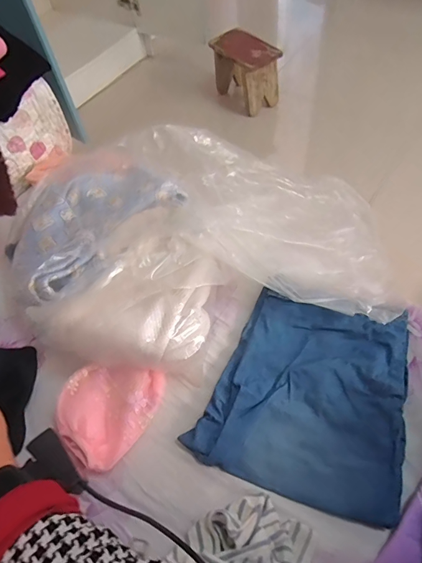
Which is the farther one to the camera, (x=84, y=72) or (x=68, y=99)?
(x=84, y=72)

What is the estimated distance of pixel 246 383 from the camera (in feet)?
1.695

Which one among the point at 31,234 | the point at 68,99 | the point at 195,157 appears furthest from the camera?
the point at 68,99

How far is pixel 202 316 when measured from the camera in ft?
1.742

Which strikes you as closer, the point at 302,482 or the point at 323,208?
the point at 302,482

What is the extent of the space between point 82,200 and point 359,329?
0.499 meters

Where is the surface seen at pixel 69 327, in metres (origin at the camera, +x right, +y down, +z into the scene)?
(-0.187, 0.061, 0.495)

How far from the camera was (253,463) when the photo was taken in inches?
18.66

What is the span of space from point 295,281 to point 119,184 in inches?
14.14

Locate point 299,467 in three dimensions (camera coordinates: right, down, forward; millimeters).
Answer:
(110, 233, 470)

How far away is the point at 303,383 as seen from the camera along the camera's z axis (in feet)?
1.698

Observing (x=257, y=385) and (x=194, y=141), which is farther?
(x=194, y=141)

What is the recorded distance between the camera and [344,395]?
505mm

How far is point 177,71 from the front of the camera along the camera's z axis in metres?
1.708

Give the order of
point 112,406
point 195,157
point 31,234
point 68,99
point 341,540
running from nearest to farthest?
point 341,540 < point 112,406 < point 31,234 < point 195,157 < point 68,99

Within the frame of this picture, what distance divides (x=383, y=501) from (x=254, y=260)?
1.153 feet

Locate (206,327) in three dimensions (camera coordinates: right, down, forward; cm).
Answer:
(-0.7, 6.5, 53.3)

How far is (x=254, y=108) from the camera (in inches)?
55.56

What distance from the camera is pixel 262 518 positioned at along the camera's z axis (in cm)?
43.6

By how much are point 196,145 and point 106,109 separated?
135.4cm

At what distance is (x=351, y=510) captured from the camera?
44.5 cm

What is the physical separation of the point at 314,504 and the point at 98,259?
0.436 meters

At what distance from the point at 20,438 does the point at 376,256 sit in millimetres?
640
